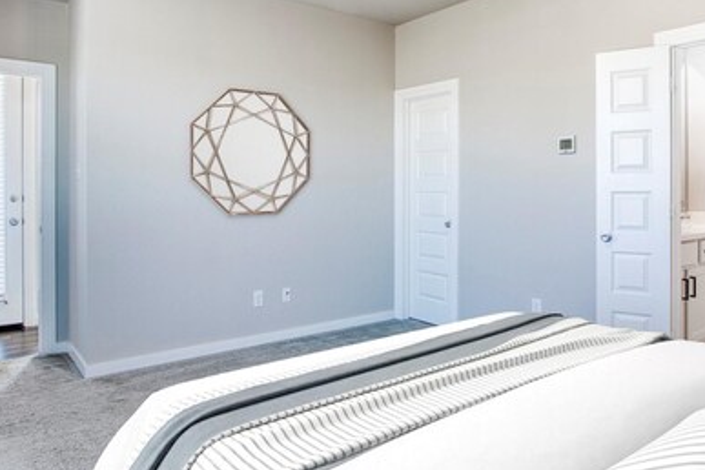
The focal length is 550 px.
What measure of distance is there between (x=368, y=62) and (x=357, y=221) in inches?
57.8

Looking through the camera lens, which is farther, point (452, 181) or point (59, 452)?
point (452, 181)

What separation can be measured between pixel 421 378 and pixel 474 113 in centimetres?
328

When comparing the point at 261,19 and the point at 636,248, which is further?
the point at 261,19

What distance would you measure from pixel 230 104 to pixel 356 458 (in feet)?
11.8

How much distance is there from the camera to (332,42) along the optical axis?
4775 mm

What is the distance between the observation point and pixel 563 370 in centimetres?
158

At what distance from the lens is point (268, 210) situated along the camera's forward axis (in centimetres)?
451

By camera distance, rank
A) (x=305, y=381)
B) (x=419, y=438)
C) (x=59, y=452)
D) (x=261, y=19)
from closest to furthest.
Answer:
(x=419, y=438) < (x=305, y=381) < (x=59, y=452) < (x=261, y=19)

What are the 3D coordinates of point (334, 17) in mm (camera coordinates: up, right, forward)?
(1926, -150, 4757)

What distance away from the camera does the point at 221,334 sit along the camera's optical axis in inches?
172

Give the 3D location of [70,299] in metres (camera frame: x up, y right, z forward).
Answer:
(-0.47, -2.11, 4.42)

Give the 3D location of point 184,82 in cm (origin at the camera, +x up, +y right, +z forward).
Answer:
(113, -122, 409)

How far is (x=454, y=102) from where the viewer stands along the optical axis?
457 cm

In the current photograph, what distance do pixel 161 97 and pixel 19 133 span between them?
193cm

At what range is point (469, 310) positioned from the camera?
4573mm

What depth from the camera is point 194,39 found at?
4105 mm

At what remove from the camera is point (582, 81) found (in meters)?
3.63

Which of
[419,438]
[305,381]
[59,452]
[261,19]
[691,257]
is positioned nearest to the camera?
[419,438]

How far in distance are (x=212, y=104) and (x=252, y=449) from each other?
344 centimetres

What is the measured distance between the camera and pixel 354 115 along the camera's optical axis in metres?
4.93

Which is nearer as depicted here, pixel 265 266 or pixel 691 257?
pixel 691 257

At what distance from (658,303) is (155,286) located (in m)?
3.34
